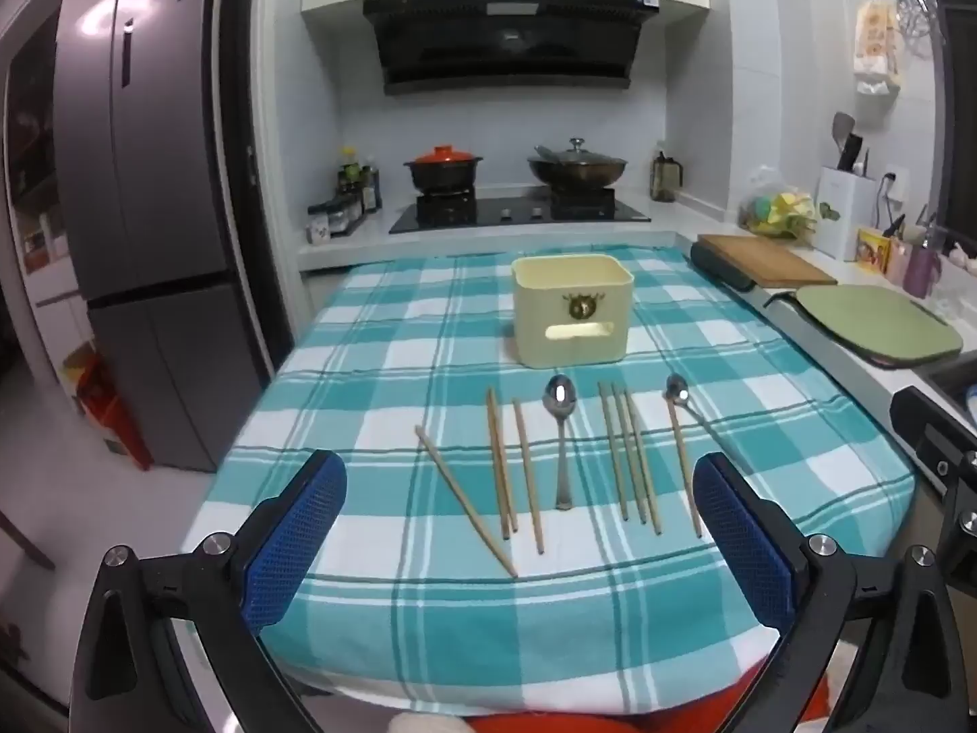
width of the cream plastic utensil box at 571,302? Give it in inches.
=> 6.3 inches
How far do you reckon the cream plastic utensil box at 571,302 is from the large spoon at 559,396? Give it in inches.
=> 5.0 inches
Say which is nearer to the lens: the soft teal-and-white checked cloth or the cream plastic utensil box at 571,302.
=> The soft teal-and-white checked cloth
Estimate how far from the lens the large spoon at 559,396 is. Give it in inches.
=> 19.7 inches
